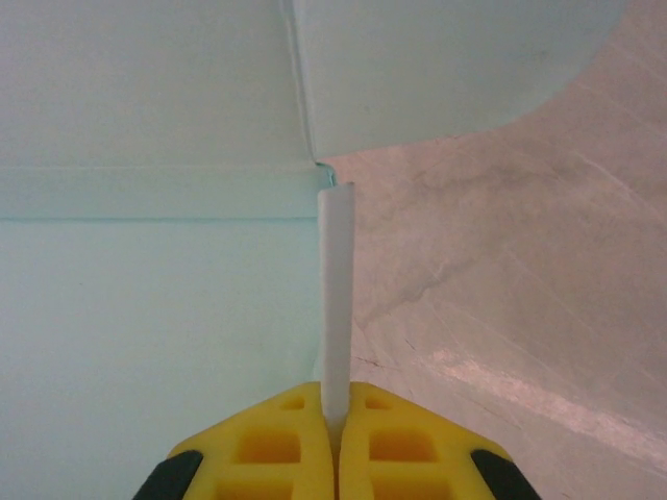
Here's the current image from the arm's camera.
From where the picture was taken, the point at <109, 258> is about 122 mm away.
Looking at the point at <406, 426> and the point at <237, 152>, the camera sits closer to the point at <406, 426>.
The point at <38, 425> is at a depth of 125 mm.
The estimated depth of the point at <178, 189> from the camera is 115 mm.
